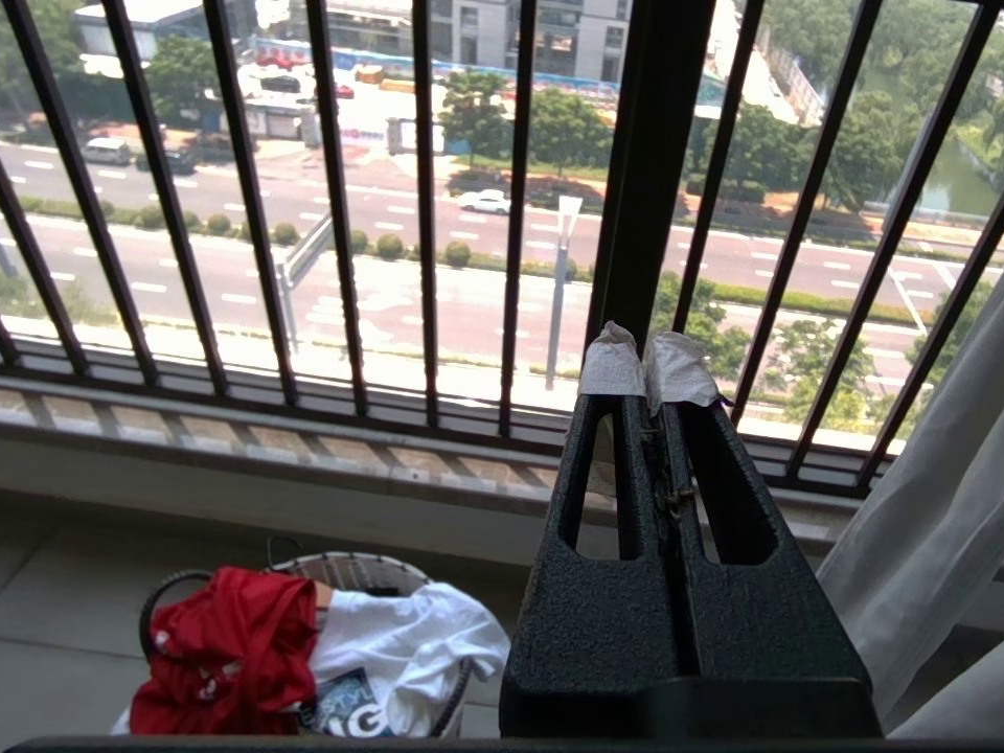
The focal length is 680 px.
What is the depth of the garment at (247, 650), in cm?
73.2
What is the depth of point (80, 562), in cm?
124.1
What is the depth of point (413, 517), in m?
1.198
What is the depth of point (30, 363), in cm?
117.3
